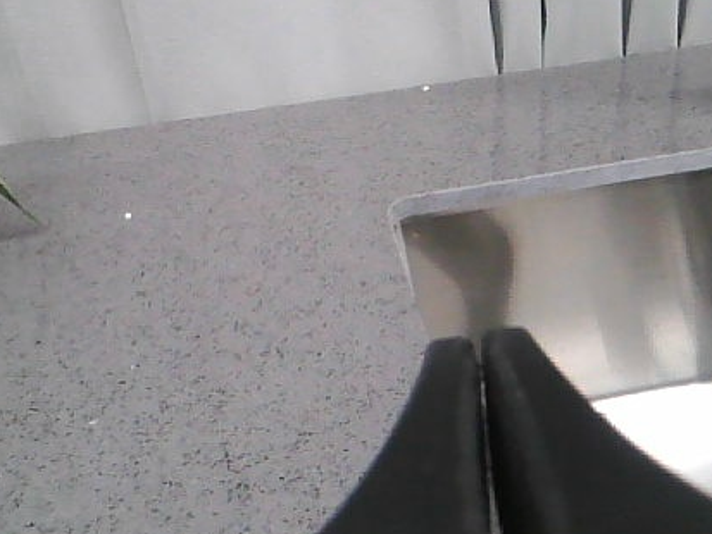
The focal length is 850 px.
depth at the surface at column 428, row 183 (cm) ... 55.0
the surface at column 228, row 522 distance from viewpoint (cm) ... 35.0
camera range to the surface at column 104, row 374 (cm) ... 43.5
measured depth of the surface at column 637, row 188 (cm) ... 53.9
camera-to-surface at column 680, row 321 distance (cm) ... 59.1
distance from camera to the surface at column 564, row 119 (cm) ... 59.9
